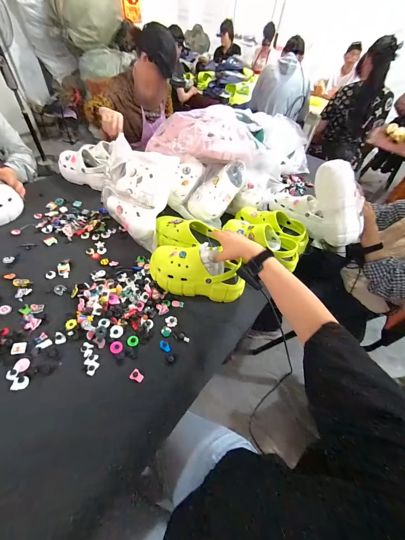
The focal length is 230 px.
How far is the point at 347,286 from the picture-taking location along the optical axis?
3.199 ft

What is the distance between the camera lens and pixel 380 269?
74.8 centimetres

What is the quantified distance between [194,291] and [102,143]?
2.512ft

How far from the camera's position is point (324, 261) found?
1317mm

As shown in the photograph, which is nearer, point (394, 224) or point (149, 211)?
point (149, 211)

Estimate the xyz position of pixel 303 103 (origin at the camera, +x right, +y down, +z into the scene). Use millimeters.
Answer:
(796, -1312, 1782)

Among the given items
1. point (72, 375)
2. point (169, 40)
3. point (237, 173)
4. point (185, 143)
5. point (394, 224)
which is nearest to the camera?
point (72, 375)

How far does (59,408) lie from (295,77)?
2346mm

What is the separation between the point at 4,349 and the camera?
49.0cm

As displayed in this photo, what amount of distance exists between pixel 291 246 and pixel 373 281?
347mm

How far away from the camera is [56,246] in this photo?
700 millimetres

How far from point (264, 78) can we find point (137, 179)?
69.63 inches

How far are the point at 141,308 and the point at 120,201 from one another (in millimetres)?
334

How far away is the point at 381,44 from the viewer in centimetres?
146.8

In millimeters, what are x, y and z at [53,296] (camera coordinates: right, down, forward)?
(-387, 68, 588)

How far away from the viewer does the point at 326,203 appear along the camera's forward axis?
2.318ft

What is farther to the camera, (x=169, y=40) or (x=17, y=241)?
(x=169, y=40)

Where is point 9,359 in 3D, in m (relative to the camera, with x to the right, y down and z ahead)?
(-0.407, 0.189, 0.477)

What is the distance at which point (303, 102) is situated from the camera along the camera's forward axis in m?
1.782

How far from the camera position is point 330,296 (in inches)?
51.87

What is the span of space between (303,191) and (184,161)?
0.611 m

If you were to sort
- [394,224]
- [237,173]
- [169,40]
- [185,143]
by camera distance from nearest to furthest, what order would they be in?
1. [185,143]
2. [237,173]
3. [394,224]
4. [169,40]

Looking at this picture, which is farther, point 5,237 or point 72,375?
point 5,237
